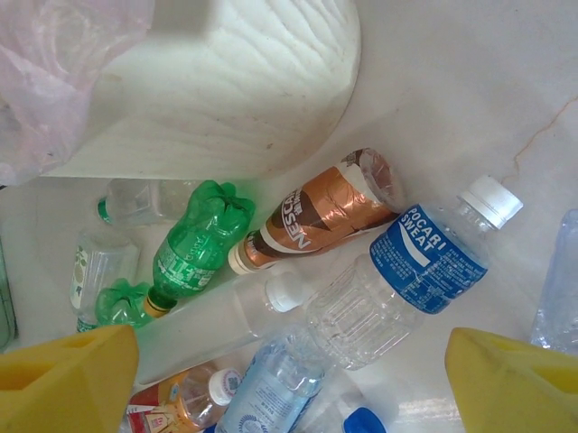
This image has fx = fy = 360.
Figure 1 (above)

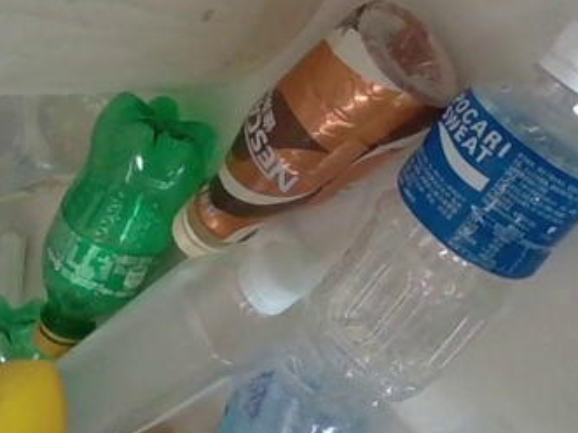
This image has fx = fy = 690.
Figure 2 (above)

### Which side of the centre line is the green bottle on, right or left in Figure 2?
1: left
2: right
1

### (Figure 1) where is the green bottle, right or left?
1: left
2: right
1

